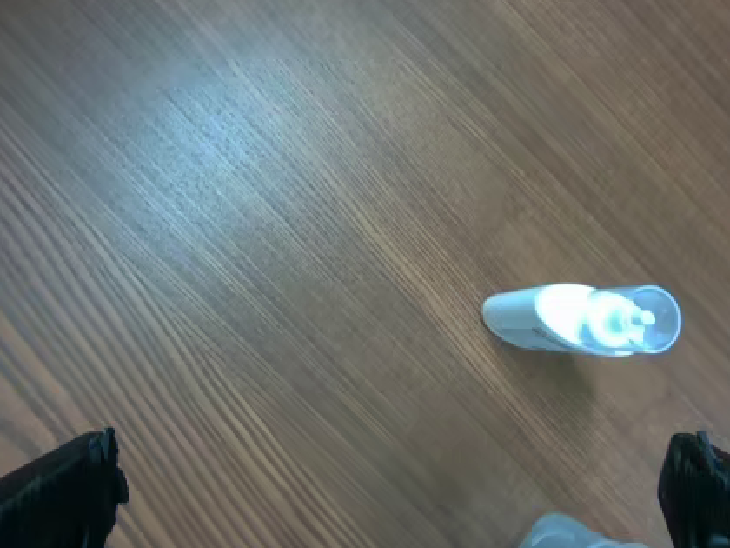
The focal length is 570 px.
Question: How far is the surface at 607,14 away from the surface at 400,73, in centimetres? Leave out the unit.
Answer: 17.1

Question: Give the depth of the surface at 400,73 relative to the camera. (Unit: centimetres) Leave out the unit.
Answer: 38.6

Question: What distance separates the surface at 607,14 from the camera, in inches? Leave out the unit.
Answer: 16.2

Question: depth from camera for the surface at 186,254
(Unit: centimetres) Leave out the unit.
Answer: 35.5

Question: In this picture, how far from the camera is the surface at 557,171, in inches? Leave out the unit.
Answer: 15.5

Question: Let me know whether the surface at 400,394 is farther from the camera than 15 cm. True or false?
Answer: true

